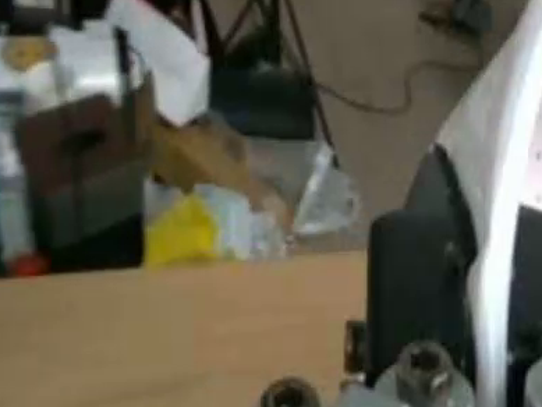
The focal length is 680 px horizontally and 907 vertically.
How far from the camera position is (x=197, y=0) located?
2.31m

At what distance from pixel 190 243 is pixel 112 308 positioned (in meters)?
0.88

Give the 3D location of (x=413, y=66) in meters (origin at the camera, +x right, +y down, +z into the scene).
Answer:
(0.573, -0.415, 2.671)

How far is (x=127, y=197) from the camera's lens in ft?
3.31

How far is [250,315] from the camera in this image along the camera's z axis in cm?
66.9

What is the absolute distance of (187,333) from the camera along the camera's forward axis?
25.54 inches

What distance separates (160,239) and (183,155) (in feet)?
1.34

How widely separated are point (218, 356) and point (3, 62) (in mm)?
630

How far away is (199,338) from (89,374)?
0.10m

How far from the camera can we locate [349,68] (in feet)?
8.43

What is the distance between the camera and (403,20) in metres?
2.89

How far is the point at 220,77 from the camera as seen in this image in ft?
7.20

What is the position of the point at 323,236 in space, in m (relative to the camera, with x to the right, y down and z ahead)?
(0.155, 0.069, 1.921)

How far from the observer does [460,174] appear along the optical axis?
0.428 feet

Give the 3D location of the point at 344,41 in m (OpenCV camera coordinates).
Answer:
(0.299, -0.485, 2.686)

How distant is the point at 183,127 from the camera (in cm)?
195.9
